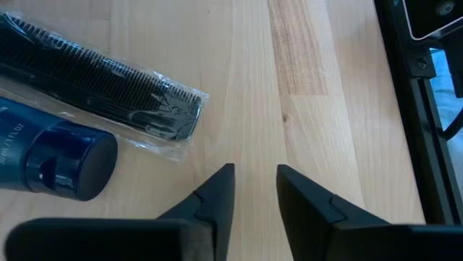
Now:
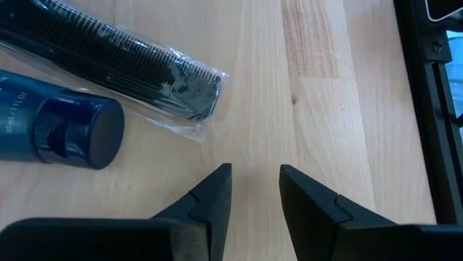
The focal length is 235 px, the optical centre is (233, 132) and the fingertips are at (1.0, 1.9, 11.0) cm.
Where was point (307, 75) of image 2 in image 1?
[297, 92]
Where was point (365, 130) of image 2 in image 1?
[355, 144]
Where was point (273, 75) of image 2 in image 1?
[264, 94]
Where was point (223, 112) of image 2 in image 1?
[213, 131]
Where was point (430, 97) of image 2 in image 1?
[417, 111]
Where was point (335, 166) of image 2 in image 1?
[326, 179]
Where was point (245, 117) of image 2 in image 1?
[236, 136]
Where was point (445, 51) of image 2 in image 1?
[430, 67]
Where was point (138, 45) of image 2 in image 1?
[122, 70]
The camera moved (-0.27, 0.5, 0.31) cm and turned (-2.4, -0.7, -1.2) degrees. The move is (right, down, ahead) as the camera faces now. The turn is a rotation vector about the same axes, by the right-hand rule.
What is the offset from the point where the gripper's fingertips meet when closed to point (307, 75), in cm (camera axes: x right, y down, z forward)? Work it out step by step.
Match in image 1: (297, 92)
Lens distortion: small
Without the rotation = (297, 92) rotated by (2.4, 0.7, 1.2) degrees = (302, 83)
Parallax in y = 83 - 75 = 8 px, too small to triangulate
Depth by eye ≈ 14.1 cm
Right of the camera = (x - centre x) × depth / focal length = (307 - 233) × 14.1 / 235 = 4.4 cm
Down from the camera = (y - centre y) × depth / focal length = (75 - 132) × 14.1 / 235 = -3.4 cm
Offset = (right, down, depth) - fingertips = (4.4, -3.4, 14.1) - (1.0, 1.9, 11.0) = (3.4, -5.3, 3.1) cm
Would closing now pinch that exact spot? no
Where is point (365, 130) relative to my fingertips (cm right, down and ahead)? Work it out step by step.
Match in image 1: (355, 144)
Lens distortion: small
Without the rotation = (355, 144) rotated by (2.4, 0.7, 1.2) degrees = (358, 137)
Parallax in x = 358 - 365 = -7 px, too small to triangulate
Depth by eye ≈ 14.5 cm
Right of the camera = (x - centre x) × depth / focal length = (365 - 233) × 14.5 / 235 = 8.1 cm
Down from the camera = (y - centre y) × depth / focal length = (130 - 132) × 14.5 / 235 = -0.1 cm
Offset = (right, down, depth) - fingertips = (8.1, -0.1, 14.5) - (1.0, 1.9, 11.0) = (7.1, -2.0, 3.5) cm
Would closing now pinch that exact spot? no
